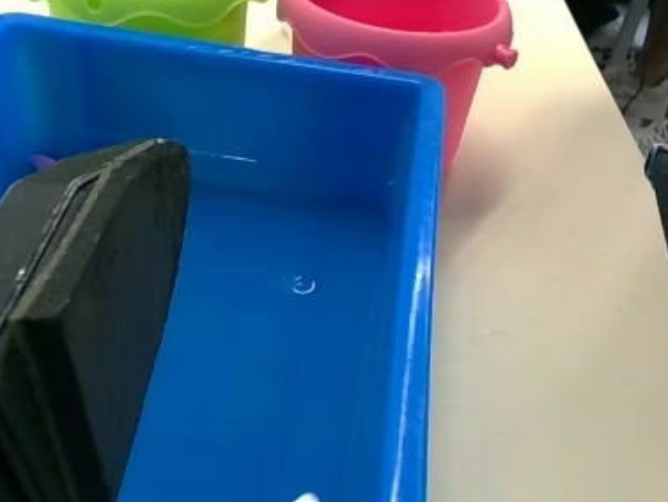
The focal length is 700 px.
What's the depth to pixel <256, 355>, in cm?
24.5
Which of these two is further from the camera: pixel <495, 61>, pixel <165, 300>?
pixel <495, 61>
From the camera's point of view, which is nearer: pixel <518, 490> or pixel <29, 130>?
pixel <518, 490>
Is pixel <169, 217> or is pixel <107, 454> the farther one from the camera?
pixel <169, 217>
Calculate the distance from pixel <107, 454> to pixel <256, 355>. I need it in cm.
17.5
Roughly how far is pixel <29, 130> from pixel <165, 300> in the actual scene, in cm?
25.2
